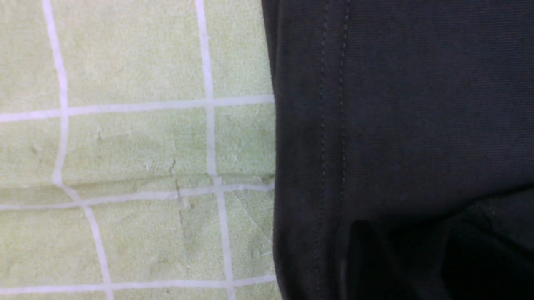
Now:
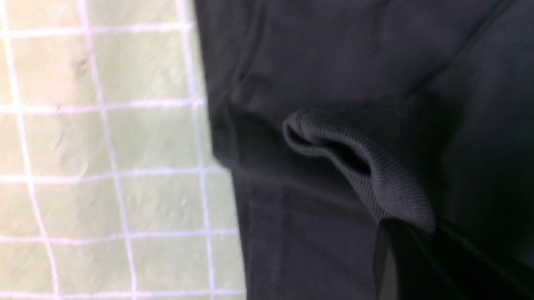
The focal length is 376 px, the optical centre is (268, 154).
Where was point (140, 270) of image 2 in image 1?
[78, 54]
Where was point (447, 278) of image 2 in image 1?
on the gripper
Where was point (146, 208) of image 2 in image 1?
out of view
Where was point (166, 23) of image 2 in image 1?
out of view
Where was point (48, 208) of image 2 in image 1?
out of view
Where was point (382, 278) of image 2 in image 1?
on the gripper
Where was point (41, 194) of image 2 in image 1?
out of view
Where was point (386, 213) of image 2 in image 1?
on the gripper
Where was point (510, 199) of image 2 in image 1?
out of view
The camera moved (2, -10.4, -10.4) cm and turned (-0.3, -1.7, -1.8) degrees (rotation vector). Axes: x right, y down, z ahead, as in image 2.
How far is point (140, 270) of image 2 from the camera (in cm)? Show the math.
Same point in image 1: (78, 54)
Lens distortion: small
With the camera's turn undone = (78, 54) rotated by (0.3, 1.7, 1.8) degrees = (95, 48)
Disparity in y = 48 - 270 = -222 px
Pixels from centre = 48 - 154 = -106 px
Depth = (focal length * move down - pixels from centre * move ahead) / disparity = (376 * (-10.4) - (-106) * (-10.4)) / (-222) = (-3910.4 - 1102.4) / (-222) = -5012.8 / (-222) = 22.6 cm
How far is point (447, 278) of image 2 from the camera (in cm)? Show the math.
Same point in image 1: it moves with the camera, so can't triangulate
Depth ~ 8.8 cm
